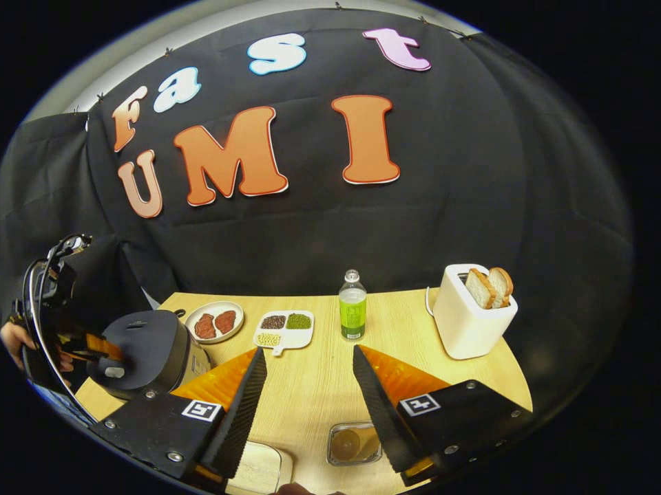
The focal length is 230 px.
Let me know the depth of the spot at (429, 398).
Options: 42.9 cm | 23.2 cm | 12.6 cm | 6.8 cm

6.8 cm

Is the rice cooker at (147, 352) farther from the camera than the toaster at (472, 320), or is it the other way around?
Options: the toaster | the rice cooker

the toaster

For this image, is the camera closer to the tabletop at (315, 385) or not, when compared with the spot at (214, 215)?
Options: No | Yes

Yes

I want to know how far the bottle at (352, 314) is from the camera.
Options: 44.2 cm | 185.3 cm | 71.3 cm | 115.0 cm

44.2 cm

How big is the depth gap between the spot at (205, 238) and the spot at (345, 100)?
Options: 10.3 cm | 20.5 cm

20.5 cm

